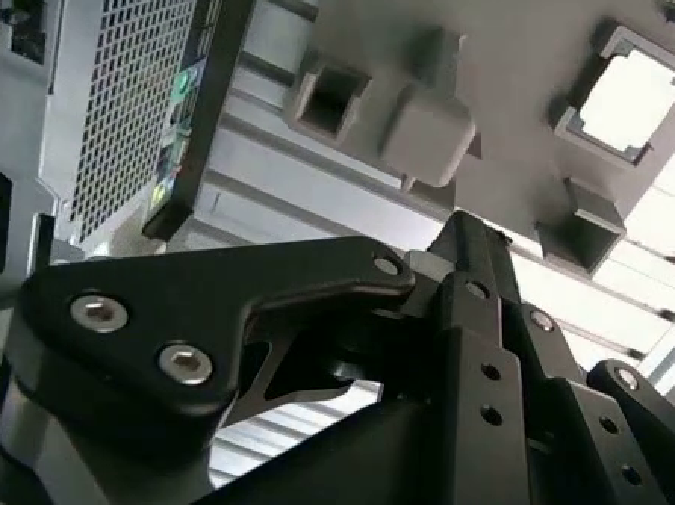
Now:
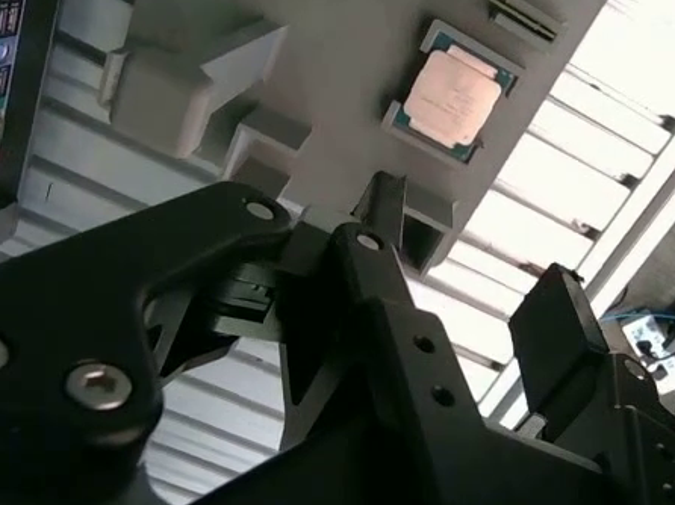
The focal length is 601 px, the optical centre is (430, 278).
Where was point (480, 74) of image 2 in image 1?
[659, 78]
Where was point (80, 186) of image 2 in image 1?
[247, 196]
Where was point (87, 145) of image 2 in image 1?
[256, 157]
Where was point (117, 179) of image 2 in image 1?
[283, 188]
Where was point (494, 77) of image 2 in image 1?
[672, 81]
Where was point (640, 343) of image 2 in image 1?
out of view
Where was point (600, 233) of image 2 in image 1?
out of view
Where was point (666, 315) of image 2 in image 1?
out of view
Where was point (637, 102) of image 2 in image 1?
out of view
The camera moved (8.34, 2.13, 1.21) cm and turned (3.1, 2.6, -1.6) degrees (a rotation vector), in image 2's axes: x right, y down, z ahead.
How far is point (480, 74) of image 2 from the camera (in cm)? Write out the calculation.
In image 1: (659, 78)
Lens distortion: small
Without the rotation = (659, 78) rotated by (-3.1, -2.6, 1.6) degrees = (630, 122)
Parallax in x = 630 - 480 = 150 px
Pixels from centre = 630 - 430 = 200 px
Depth = (focal length * move right - pixels from centre * move ahead) / parallax = (601 * 8.34 - 200 * 1.21) / 150 = (5012.34 - 242) / 150 = 4770.34 / 150 = 31.8 cm
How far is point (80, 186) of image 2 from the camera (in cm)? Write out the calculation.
In image 1: (247, 196)
Lens distortion: small
Without the rotation = (247, 196) rotated by (-3.1, -2.6, 1.6) degrees = (220, 222)
Parallax in x = 220 - 80 = 140 px
Pixels from centre = 220 - 430 = -210 px
Depth = (focal length * move right - pixels from centre * move ahead) / parallax = (601 * 8.34 - (-210) * 1.21) / 140 = (5012.34 - (-254.1)) / 140 = 5266.44 / 140 = 37.6 cm
